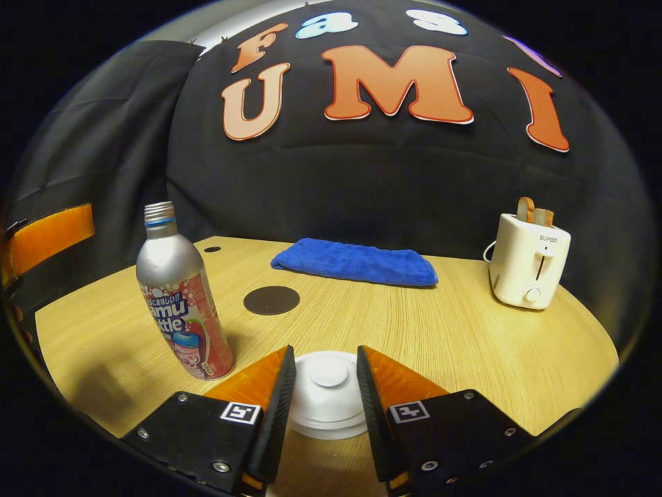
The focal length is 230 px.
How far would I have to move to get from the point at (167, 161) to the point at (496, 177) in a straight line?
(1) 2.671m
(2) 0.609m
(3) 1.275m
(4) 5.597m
3

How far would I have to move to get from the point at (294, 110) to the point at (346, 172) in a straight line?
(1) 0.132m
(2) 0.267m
2

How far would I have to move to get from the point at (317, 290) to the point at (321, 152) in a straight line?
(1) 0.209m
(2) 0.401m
2

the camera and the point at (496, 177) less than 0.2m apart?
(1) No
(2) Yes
1

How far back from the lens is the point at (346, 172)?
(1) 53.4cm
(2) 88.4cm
1

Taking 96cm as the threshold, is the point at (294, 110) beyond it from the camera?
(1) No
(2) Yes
1

